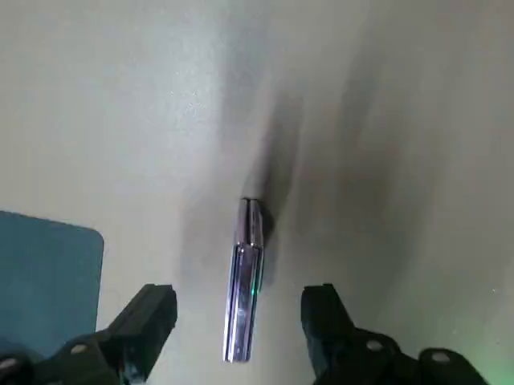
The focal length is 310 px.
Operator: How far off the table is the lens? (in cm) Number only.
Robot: 22.7
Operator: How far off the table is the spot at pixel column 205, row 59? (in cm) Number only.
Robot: 0.0
